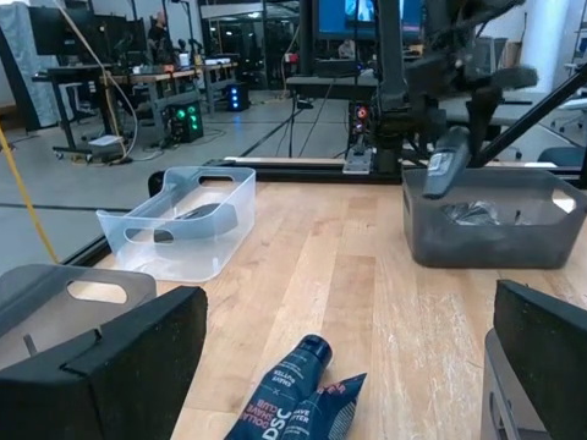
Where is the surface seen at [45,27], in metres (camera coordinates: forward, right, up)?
(3.435, -2.089, 1.628)

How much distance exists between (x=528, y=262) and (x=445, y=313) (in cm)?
14.2

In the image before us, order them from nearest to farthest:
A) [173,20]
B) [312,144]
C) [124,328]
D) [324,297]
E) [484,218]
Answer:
1. [124,328]
2. [324,297]
3. [484,218]
4. [312,144]
5. [173,20]

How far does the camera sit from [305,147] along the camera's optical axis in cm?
331.7

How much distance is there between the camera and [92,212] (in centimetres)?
270.5

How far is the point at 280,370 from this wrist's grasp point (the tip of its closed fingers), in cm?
20.4

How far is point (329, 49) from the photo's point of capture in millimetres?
1198

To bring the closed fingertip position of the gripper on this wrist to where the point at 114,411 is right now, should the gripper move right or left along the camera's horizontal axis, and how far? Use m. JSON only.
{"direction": "left", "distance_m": 0.046}

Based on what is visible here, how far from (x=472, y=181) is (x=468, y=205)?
0.052 metres

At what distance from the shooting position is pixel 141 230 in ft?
1.475

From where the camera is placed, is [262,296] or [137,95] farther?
[137,95]

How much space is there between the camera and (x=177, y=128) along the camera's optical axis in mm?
3701

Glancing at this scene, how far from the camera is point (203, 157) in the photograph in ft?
10.996

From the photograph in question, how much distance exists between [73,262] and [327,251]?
31.4 cm

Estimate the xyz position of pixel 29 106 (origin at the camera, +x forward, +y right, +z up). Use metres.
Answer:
(4.353, -2.817, 1.211)

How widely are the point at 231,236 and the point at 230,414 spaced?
0.825ft

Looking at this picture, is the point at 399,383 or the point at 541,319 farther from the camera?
the point at 399,383

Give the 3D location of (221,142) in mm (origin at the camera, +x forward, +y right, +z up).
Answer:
(3744, -664, 725)

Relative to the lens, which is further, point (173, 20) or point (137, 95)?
point (173, 20)

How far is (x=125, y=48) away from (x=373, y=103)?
139.74 inches

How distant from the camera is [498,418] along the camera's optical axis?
0.213 m

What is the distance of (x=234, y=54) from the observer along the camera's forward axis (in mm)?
4547

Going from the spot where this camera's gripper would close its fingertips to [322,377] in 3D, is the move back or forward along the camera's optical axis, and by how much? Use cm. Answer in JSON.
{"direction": "forward", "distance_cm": 20.8}

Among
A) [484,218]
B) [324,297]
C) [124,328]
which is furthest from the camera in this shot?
[484,218]

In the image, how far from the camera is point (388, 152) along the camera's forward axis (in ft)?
2.391

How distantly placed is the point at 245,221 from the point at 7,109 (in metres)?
5.061

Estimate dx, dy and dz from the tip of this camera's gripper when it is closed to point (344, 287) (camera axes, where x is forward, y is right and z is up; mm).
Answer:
(326, 41, -55)
